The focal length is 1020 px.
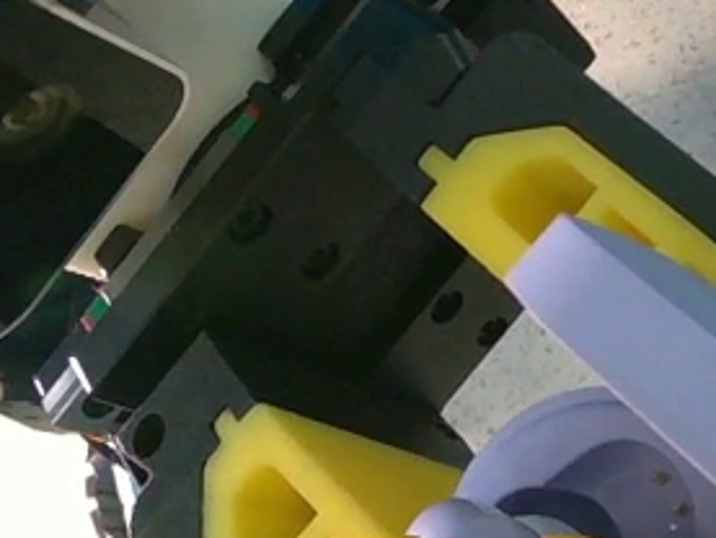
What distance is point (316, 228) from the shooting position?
15.9 centimetres

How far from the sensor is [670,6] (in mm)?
416

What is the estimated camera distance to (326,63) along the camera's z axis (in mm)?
150

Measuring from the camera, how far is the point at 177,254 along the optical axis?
0.504 ft

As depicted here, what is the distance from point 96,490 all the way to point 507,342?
0.826ft

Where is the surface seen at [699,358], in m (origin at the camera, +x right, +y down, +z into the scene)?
(0.030, 0.008, 0.088)

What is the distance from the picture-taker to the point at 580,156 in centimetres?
12.4

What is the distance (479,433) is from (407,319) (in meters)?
0.249

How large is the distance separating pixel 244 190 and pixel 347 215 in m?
0.018

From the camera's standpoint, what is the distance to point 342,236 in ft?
0.531

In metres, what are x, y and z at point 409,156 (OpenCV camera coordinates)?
(0.007, -0.015, 0.136)

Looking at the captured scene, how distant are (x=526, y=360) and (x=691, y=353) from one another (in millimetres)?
326

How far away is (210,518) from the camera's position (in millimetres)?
139

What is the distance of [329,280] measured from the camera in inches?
6.51

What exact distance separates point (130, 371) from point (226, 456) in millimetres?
27

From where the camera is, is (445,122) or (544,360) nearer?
(445,122)

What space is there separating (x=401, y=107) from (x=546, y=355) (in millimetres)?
281

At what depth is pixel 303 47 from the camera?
15.2cm

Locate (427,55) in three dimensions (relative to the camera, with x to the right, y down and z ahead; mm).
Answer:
(10, -30, 140)
